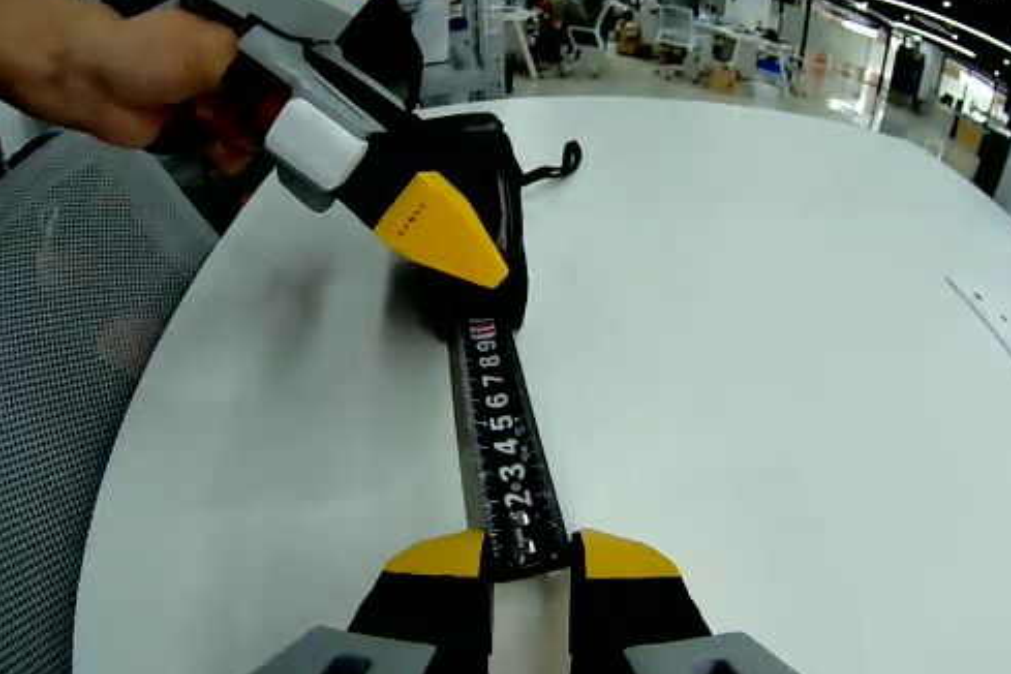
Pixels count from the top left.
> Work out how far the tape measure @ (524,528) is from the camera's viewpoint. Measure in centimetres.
roughly 11.1 cm
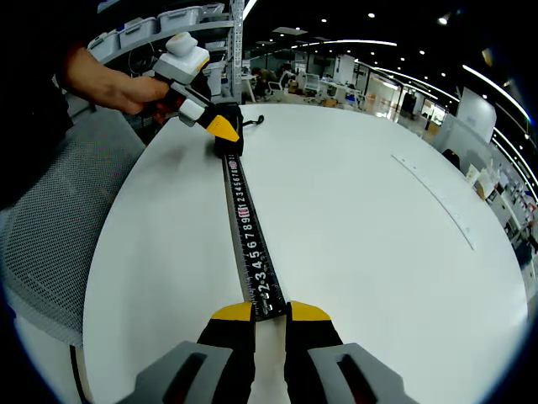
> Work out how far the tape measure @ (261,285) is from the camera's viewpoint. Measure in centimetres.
roughly 12.4 cm
